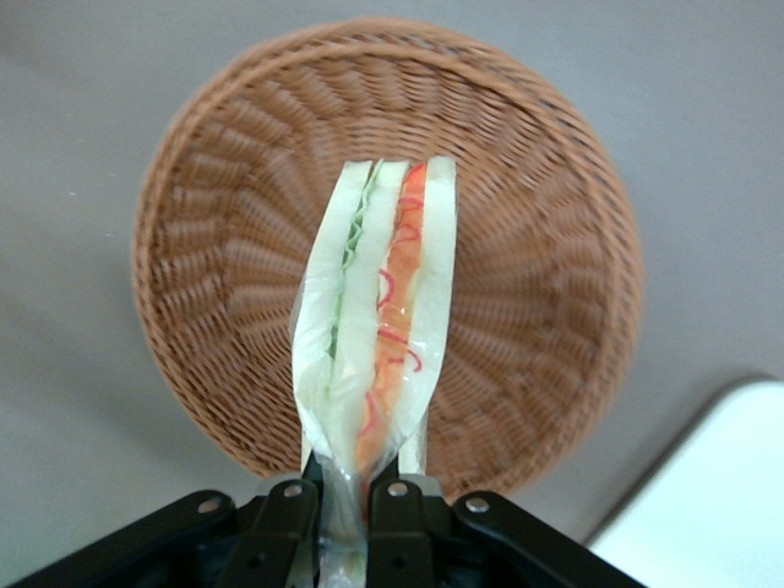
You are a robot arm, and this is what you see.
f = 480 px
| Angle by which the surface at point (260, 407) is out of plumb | 30 degrees |
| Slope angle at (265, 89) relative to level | 60 degrees |
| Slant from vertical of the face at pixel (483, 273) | 88 degrees |
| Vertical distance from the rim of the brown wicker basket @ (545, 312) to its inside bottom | 1.8 inches |
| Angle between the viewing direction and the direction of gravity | 18 degrees |
